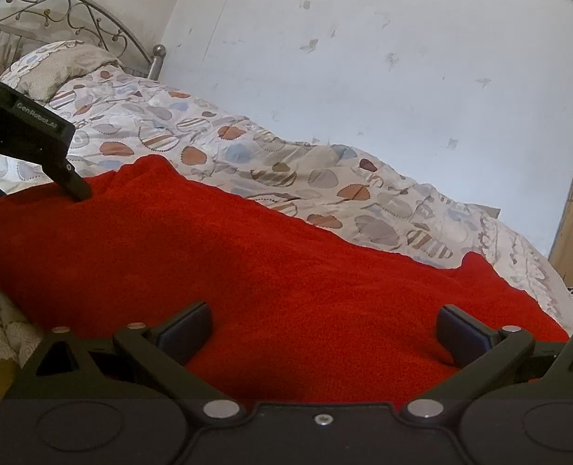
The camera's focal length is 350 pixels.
Operator: In this picture, how far from the camera is the spot at pixel (477, 139)? (in metres) Roughly is fine. Digits only.
Robot: 1.3
Operator: In this picture, how far from the camera is the spot at pixel (452, 36)? (in metres) Roughly is fine. Digits only.
Robot: 1.2
Operator: In this picture, how far from the camera is the spot at pixel (501, 81)? (in metres) Roughly is fine. Digits only.
Robot: 1.2
Operator: In this picture, how far from the camera is the spot at pixel (475, 33)? (in metres) Roughly is fine. Digits only.
Robot: 1.2
Operator: In this picture, how far from the camera is the spot at pixel (405, 54)? (in metres) Roughly is fine. Digits only.
Robot: 1.3
